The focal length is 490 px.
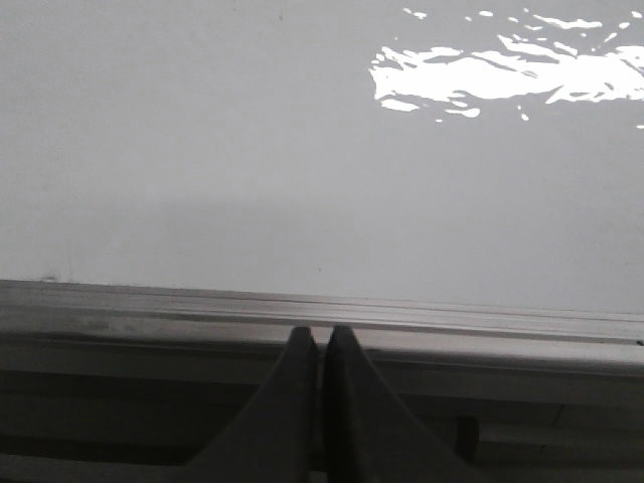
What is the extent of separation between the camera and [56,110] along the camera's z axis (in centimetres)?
20.4

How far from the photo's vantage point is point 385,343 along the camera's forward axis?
0.592ft

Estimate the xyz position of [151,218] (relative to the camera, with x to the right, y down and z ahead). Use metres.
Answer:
(-0.067, -0.001, 0.195)

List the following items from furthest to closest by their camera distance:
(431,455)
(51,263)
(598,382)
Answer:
(51,263)
(598,382)
(431,455)

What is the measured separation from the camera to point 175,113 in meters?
0.20

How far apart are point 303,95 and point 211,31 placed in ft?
0.15

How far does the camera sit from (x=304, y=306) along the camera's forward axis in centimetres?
18.7

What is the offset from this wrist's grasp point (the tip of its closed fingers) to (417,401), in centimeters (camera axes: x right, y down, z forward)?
(3.4, 3.1, 6.1)

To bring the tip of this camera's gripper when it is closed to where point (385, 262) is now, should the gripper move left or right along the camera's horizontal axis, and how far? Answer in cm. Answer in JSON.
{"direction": "right", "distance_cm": 2.4}

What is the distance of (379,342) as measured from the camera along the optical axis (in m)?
0.18

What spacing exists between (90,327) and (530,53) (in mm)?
199

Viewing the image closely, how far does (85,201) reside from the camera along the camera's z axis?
19.7 cm

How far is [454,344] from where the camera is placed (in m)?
0.18

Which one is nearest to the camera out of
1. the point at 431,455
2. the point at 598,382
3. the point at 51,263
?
the point at 431,455

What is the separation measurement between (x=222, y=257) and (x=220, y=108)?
0.198ft

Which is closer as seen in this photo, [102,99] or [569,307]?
[569,307]

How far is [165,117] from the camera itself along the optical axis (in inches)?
7.92

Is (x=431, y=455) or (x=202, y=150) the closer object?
(x=431, y=455)

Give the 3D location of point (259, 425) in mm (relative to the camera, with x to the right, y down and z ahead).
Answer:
(-9, 30, 74)

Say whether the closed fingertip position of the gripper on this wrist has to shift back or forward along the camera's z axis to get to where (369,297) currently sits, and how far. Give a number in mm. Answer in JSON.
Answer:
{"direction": "forward", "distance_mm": 70}

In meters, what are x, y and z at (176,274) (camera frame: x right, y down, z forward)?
(-0.056, 0.020, 0.191)

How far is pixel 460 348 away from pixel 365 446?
11.9 centimetres

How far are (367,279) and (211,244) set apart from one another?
6.2cm

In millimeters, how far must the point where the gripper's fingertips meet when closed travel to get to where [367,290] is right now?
73

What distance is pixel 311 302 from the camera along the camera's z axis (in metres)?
0.19

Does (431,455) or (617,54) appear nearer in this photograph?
(431,455)

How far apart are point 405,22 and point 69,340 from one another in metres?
0.18
